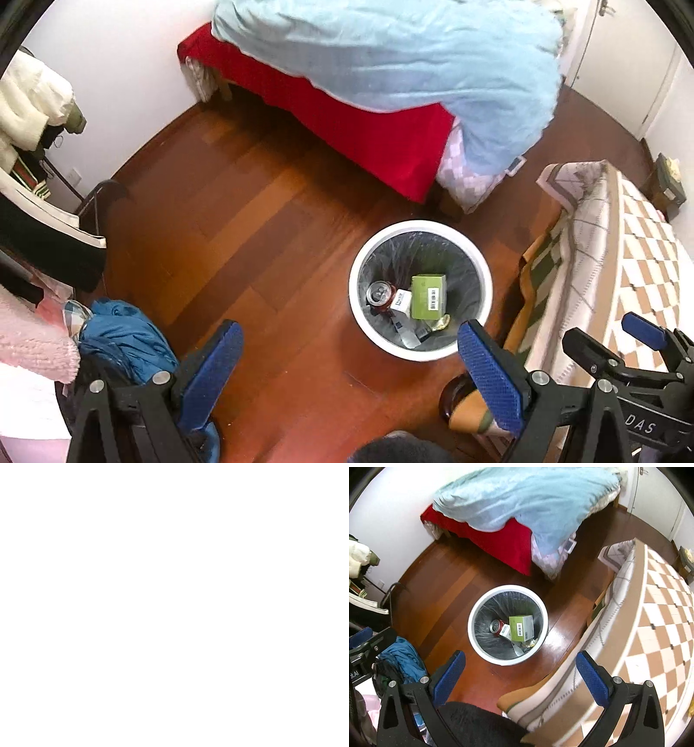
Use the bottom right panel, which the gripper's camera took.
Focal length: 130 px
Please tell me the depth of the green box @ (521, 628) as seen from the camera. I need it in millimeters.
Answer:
approx. 447 millimetres
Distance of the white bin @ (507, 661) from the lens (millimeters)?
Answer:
approx. 353 millimetres
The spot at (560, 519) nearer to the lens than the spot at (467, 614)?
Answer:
yep
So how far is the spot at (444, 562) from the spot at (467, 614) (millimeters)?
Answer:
approx. 653 millimetres
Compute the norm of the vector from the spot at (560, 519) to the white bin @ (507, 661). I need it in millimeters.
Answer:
approx. 414 millimetres
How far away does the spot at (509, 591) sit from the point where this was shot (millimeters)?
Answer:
approx. 442 millimetres
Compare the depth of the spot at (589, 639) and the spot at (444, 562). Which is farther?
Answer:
the spot at (444, 562)
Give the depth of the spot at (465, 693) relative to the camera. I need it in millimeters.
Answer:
approx. 571 millimetres
